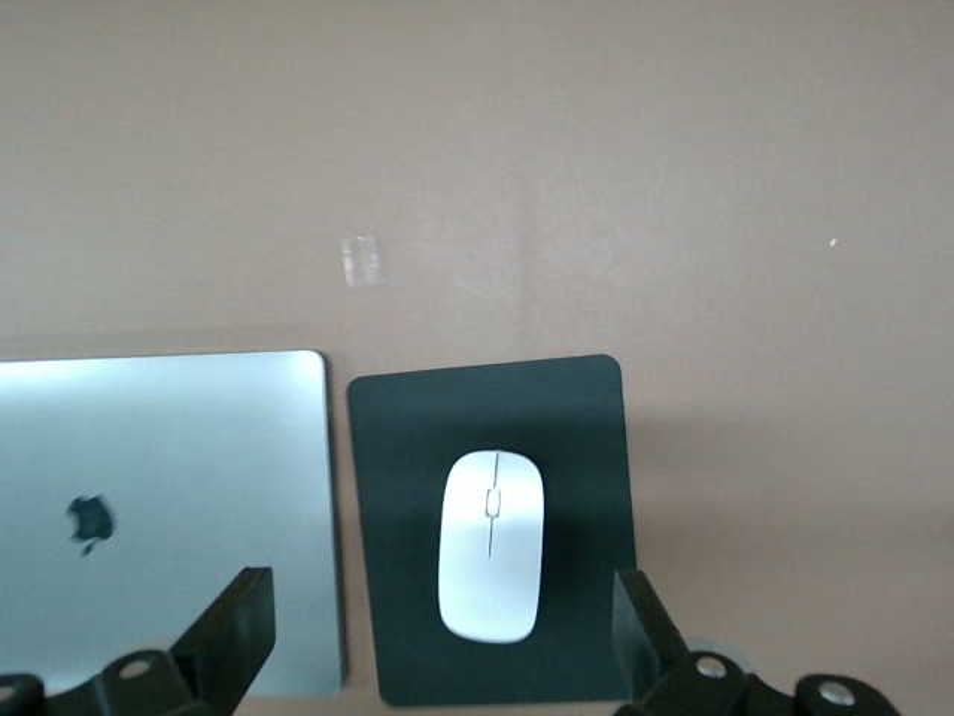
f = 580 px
### With respect to the gripper, is the silver laptop near column 157, row 476 located on the left or on the right?
The silver laptop near column 157, row 476? left.

### How far is the mouse near column 492, row 513 from where the fingertips are?
Distance is 15.9 centimeters.

### how far do I still have to push forward to be even with the silver laptop near column 157, row 476
18.5 centimeters more.

